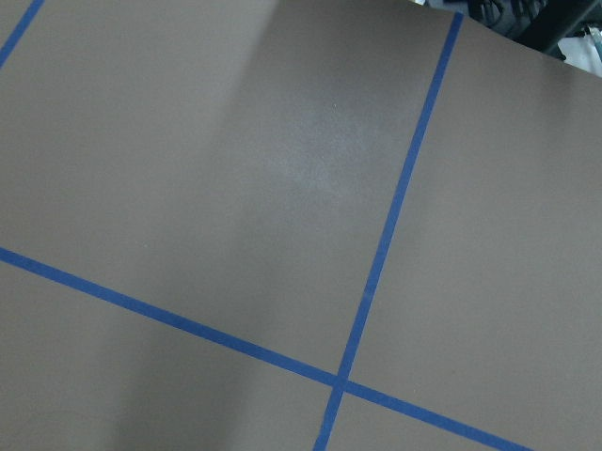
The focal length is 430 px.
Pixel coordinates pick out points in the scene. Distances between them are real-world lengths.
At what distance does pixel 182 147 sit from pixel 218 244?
0.329 ft

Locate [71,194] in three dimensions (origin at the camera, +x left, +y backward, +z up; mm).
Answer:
(206, -387, 27)

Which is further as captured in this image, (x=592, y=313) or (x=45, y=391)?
(x=592, y=313)

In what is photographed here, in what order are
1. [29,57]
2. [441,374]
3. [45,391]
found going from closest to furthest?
1. [45,391]
2. [441,374]
3. [29,57]

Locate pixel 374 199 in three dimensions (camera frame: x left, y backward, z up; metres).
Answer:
(-0.071, -0.419, 0.023)

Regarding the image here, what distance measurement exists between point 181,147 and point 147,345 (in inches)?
7.09

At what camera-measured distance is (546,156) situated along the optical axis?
452 mm

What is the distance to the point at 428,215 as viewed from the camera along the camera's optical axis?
1.382 feet

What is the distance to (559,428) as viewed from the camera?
1.271 ft

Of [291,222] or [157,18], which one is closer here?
[291,222]

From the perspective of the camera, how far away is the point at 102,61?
0.42 meters

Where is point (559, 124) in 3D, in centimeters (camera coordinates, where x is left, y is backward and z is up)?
(-27.6, -46.3, 10.6)

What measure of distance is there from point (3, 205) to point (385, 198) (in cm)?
34.5

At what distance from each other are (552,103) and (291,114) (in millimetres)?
285

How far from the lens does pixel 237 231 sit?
0.40 metres

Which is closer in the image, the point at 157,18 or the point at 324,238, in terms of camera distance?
the point at 324,238

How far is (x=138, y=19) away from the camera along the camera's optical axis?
0.44 meters

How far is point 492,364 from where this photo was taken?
1.293 feet

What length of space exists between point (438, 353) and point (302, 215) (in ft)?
0.58

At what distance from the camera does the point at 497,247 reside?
42.1cm

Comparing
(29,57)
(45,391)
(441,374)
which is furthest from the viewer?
(29,57)

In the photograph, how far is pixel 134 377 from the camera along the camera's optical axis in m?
0.36

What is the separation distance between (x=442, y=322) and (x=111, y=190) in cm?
32.5
